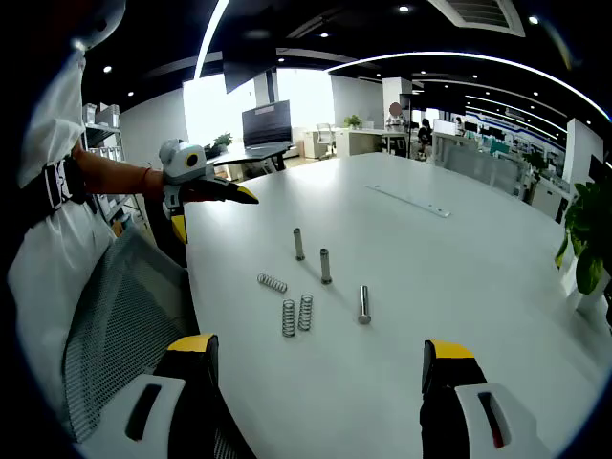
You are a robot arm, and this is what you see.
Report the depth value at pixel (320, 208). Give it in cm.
52.1 cm
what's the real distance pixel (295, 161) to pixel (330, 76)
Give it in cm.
261.9 cm
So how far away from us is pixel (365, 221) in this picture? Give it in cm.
45.2 cm
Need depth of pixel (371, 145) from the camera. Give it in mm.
3812 mm
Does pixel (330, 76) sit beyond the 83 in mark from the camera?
yes
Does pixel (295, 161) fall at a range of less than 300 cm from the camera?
no
